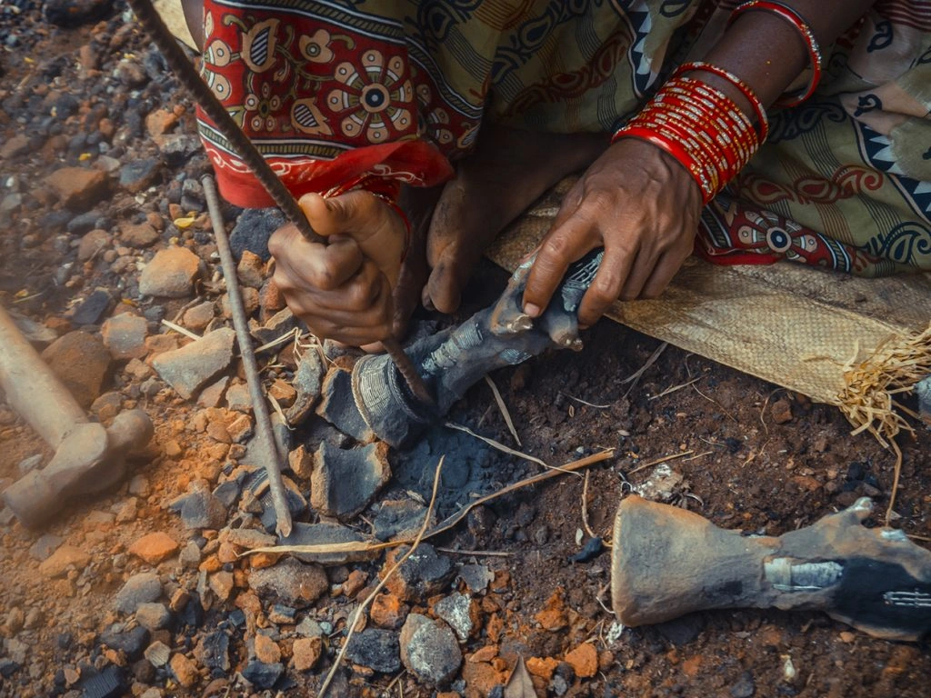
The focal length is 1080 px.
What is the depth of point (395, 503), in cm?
65.5
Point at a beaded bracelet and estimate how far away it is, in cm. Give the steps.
Location: (697, 131)
Edge pixels: (647, 104), (747, 159)
Apparent size = √((747 - 647)² + (159 - 104)²) = 114 px
Actual size ≈ 6.3 cm
Distance = focal length × actual size / apparent size = 1080 × 6.3 / 114 = 59.7 cm
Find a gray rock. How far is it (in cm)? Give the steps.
Location: (325, 539)
Edge pixels: (282, 538), (372, 553)
Apparent size = √((372 - 282)² + (553 - 538)²) = 91 px
Actual size ≈ 5.5 cm
Distance = focal length × actual size / apparent size = 1080 × 5.5 / 91 = 65.3 cm
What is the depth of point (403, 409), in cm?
65.2
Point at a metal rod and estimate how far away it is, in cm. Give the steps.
Location: (250, 364)
Edge pixels: (205, 175), (286, 535)
Apparent size = √((286 - 205)² + (535 - 175)²) = 369 px
Actual size ≈ 23.9 cm
Distance = focal length × actual size / apparent size = 1080 × 23.9 / 369 = 70.0 cm
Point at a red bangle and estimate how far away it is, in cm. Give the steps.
Location: (740, 88)
Edge pixels: (693, 61), (768, 120)
Apparent size = √((768 - 693)² + (120 - 61)²) = 95 px
Actual size ≈ 5.2 cm
Distance = focal length × actual size / apparent size = 1080 × 5.2 / 95 = 59.1 cm
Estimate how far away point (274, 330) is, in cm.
73.3
